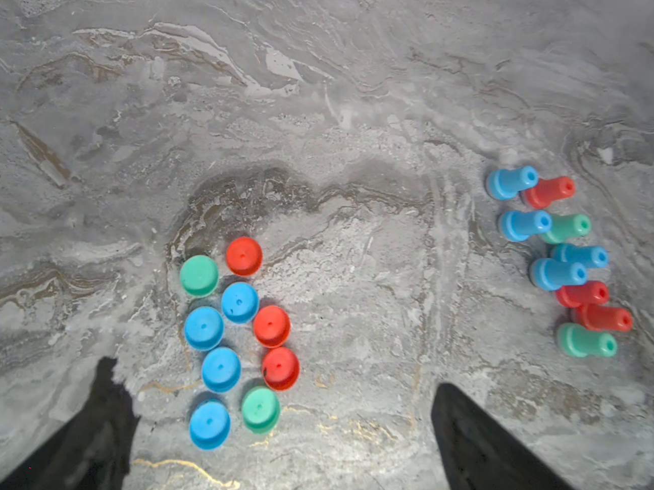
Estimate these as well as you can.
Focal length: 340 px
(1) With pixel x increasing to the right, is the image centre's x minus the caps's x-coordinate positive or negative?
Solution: Positive.
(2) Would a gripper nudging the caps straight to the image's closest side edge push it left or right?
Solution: Left.
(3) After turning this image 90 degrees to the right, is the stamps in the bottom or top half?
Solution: Bottom.
